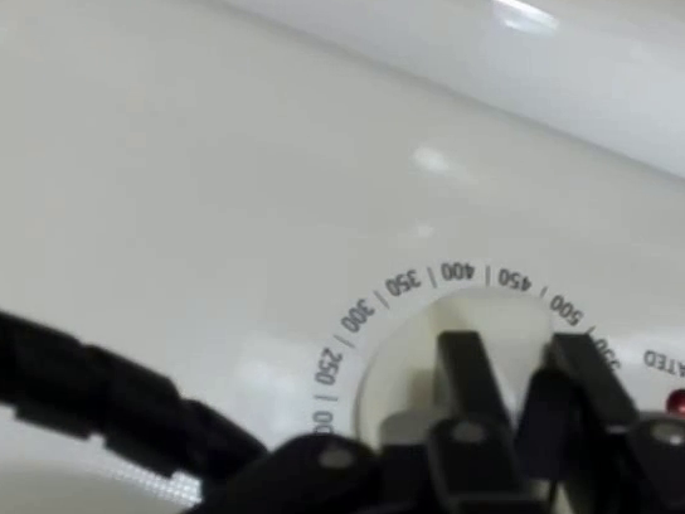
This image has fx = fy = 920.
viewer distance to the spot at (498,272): 0.204 m
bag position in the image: not found
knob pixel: (392,372)
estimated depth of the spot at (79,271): 0.187 m
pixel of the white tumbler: no white tumbler visible
